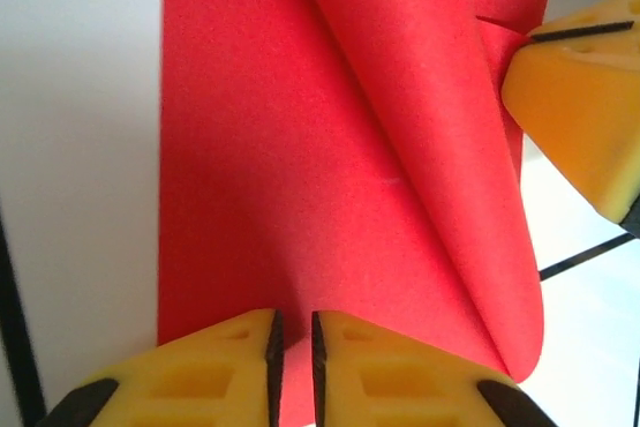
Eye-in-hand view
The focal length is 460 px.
**How far should the hand move laterally to line up with the red sheet @ (x=347, y=20)? [centimeters]**
right by 0.9 cm

**Approach-axis distance from fingertips to the red sheet @ (x=347, y=20), please. [centimeters]**
about 1.8 cm

